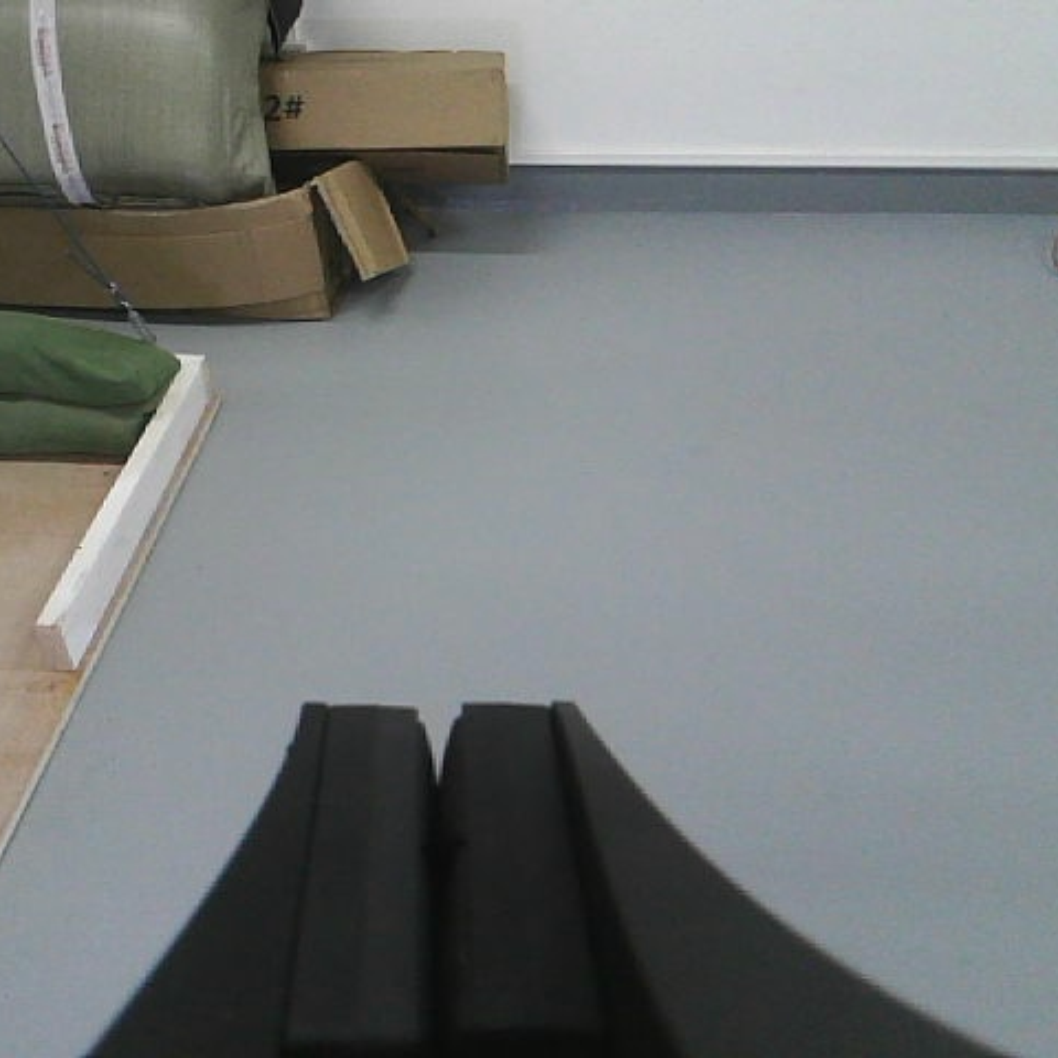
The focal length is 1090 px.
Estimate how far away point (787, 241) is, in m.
2.376
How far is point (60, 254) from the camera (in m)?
2.063
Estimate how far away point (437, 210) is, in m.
2.548
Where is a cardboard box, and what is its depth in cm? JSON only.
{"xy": [422, 115], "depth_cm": 215.0}
